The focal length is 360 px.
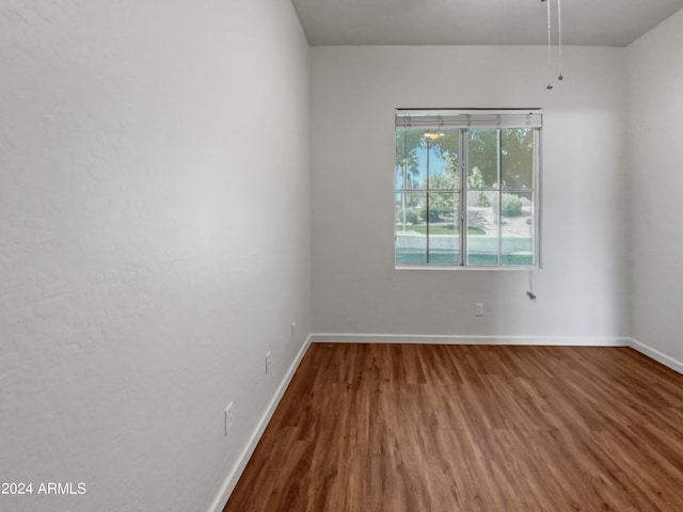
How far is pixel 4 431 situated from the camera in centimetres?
62

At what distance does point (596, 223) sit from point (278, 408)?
3.44m

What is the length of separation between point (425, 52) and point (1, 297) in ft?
12.9

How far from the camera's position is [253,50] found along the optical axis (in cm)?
197

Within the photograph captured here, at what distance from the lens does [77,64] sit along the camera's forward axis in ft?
2.54

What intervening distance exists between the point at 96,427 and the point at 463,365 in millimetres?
2874

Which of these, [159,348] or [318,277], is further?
[318,277]

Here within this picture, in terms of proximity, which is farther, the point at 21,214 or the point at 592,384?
the point at 592,384

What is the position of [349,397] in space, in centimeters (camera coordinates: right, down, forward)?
(6, 99, 255)

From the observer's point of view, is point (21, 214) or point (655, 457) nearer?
point (21, 214)

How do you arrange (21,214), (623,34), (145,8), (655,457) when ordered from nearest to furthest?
(21,214), (145,8), (655,457), (623,34)

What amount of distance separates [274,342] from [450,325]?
2.04m

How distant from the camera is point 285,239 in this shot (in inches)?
107

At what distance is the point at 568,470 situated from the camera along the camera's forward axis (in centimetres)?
179

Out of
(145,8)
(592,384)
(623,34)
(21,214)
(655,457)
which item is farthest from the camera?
(623,34)

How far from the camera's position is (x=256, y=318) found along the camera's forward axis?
2041mm

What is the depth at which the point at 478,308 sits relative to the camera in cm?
370

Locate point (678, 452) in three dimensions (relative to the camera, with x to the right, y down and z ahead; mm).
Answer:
(1789, 1046, 1936)

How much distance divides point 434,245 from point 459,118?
1.31 meters

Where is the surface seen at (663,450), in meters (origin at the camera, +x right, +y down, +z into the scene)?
(1.72, 1.04, 1.95)

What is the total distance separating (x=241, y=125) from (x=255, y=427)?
1.60 meters

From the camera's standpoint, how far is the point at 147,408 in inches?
40.9

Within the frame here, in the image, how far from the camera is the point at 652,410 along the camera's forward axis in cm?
239
